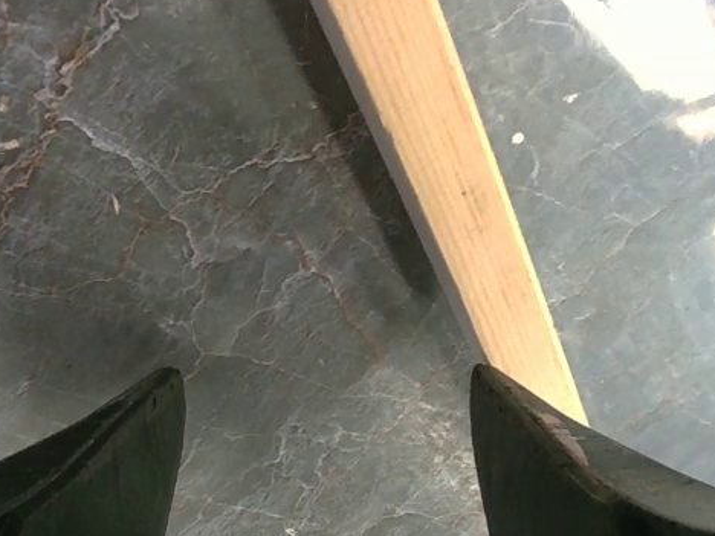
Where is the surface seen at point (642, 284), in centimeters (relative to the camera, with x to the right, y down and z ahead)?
(7.3, 0.4, 17.2)

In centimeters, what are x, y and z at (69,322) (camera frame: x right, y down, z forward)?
(-6.2, 1.2, 14.0)

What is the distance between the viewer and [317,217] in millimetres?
143

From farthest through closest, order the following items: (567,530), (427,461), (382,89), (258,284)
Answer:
1. (427,461)
2. (258,284)
3. (382,89)
4. (567,530)

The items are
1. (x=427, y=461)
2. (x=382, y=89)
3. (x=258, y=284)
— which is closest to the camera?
(x=382, y=89)

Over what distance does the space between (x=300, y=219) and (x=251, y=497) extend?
0.081 m

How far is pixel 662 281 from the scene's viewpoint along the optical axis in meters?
0.173

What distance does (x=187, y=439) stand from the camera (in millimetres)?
161

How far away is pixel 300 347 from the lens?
6.16 inches

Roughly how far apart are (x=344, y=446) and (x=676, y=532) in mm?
120

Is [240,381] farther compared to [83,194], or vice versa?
[240,381]

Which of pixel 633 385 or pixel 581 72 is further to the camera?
pixel 633 385

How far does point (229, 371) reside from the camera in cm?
15.5

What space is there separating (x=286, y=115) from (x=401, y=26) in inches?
1.10

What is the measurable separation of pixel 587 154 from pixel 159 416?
108 mm

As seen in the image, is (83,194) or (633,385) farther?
(633,385)

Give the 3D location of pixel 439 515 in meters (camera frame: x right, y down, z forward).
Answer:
(0.024, 0.074, 0.194)

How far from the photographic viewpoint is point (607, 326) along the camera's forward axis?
175mm

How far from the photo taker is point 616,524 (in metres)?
0.072

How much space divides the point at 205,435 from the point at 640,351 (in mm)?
119

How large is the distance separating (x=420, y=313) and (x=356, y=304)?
0.017m

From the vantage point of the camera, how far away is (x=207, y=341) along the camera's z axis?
0.492 ft

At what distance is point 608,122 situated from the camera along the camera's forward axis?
0.149m
